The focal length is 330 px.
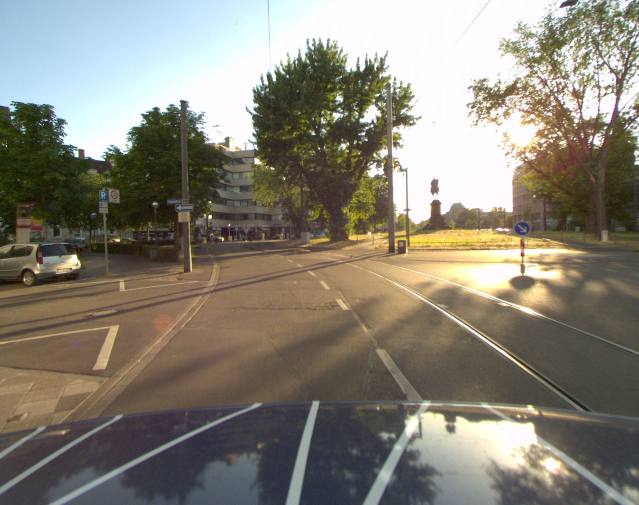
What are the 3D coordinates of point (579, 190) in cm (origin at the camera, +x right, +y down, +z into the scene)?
(2878, -695, 3625)

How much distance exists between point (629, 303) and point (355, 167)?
1125 inches

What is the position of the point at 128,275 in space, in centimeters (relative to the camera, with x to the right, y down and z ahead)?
(-847, 100, 1451)

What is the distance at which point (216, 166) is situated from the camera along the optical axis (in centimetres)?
2438

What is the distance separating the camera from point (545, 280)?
9.50 m

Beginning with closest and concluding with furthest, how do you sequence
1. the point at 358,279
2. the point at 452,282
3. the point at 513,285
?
the point at 513,285, the point at 452,282, the point at 358,279

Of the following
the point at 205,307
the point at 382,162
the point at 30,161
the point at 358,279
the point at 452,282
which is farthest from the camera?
the point at 382,162

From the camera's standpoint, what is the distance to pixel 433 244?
2771 cm

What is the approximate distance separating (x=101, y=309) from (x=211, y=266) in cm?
950

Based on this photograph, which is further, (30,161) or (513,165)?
(513,165)

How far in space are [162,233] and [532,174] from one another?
2660 inches

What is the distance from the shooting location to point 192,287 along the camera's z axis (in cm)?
1113

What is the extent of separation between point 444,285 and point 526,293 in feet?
6.53

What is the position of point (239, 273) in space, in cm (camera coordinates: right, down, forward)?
(-352, 88, 1451)

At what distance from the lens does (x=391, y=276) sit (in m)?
11.4

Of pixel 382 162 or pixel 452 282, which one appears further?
pixel 382 162

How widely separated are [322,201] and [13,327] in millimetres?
29509

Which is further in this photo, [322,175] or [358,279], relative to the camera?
[322,175]

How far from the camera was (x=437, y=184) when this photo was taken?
63306 mm

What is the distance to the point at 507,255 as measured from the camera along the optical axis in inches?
702

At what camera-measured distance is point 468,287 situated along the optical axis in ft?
29.5

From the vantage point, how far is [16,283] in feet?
38.0

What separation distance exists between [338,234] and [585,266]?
2449 centimetres
